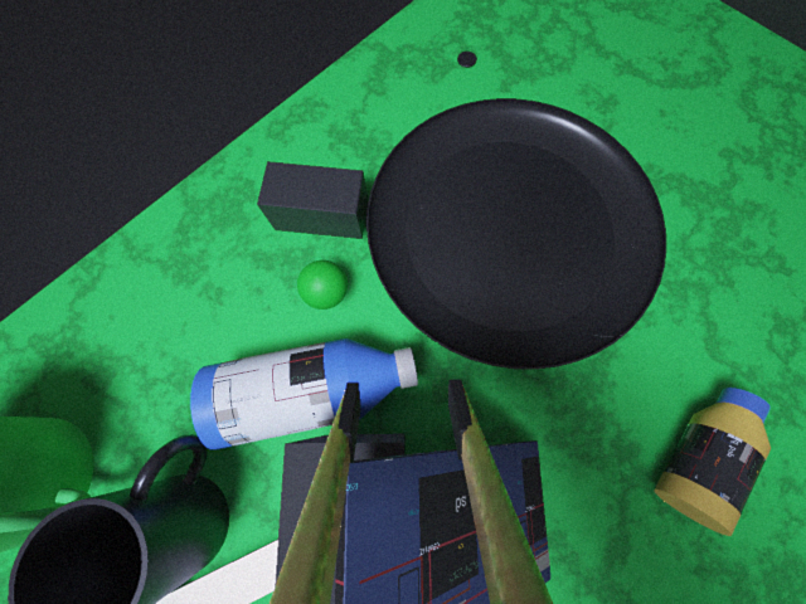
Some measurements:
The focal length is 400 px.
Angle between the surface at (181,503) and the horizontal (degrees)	90
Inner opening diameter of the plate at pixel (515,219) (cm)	26.2
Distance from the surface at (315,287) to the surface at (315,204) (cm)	7.1
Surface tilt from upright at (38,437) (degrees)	2
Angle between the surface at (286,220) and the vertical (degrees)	0
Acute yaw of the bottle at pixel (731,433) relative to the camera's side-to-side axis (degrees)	54
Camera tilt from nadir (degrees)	16
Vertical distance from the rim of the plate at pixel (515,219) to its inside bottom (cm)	2.0
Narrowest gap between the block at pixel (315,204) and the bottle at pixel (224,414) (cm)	10.2
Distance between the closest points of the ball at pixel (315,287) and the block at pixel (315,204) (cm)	3.4
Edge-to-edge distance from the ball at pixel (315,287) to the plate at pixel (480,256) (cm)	2.5
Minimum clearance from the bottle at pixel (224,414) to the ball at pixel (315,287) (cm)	3.2
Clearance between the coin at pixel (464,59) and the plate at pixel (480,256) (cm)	6.9
